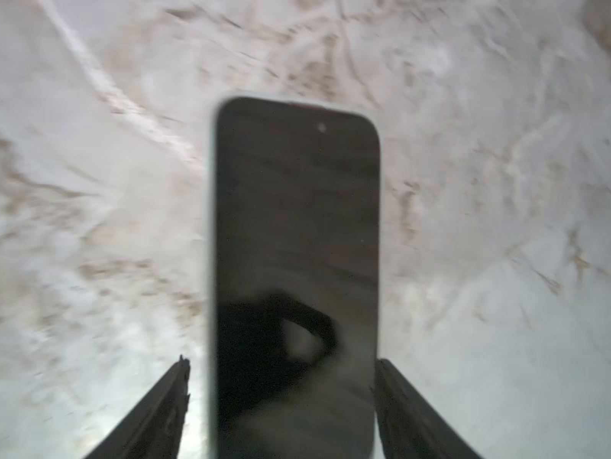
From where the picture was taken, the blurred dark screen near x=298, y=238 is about 0.158 meters away.
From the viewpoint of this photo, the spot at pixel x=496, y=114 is 0.173 meters away.
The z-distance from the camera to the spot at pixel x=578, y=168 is 0.176 meters.
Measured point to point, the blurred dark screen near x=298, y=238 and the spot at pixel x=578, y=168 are 0.179 meters apart.
